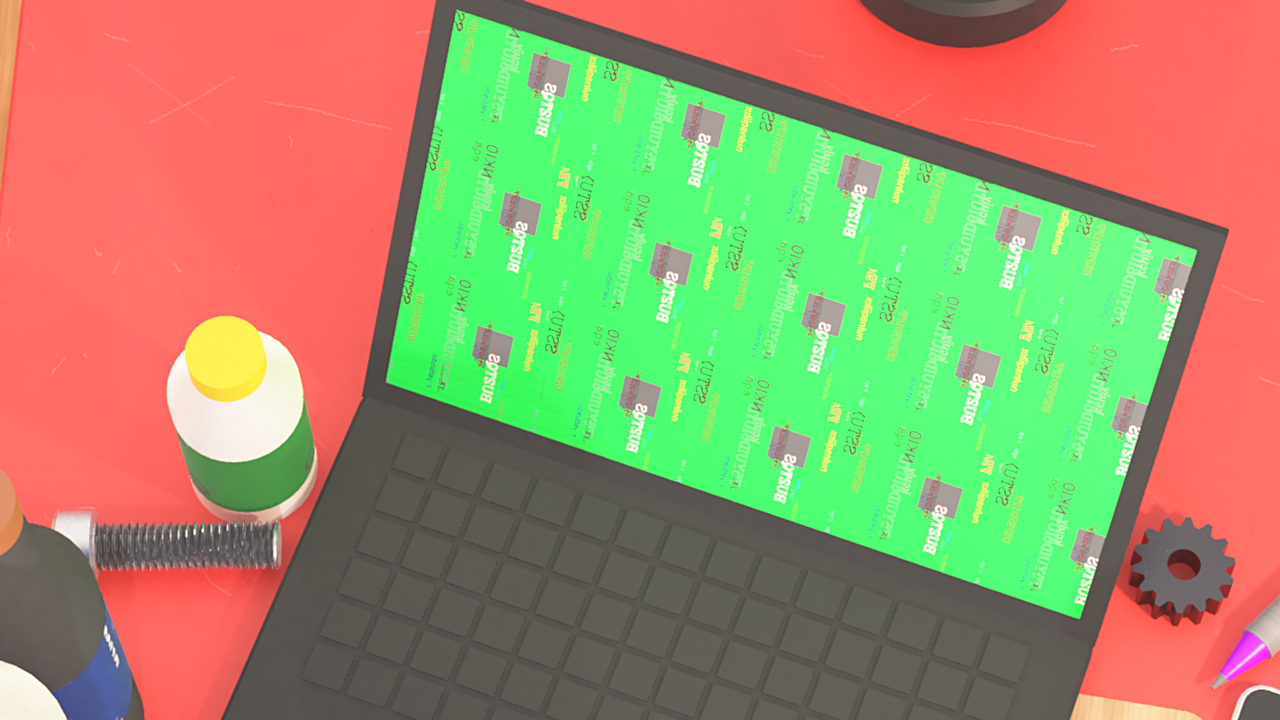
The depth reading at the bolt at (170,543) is 1.54 m.
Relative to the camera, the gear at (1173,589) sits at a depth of 1.54 m.
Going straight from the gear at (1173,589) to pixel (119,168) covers 0.47 m.
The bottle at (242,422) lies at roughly 1.49 m from the camera.
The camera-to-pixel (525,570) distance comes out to 1.55 m.
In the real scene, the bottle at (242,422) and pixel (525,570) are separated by 0.13 m, point to point.
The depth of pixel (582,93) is 1.48 m.
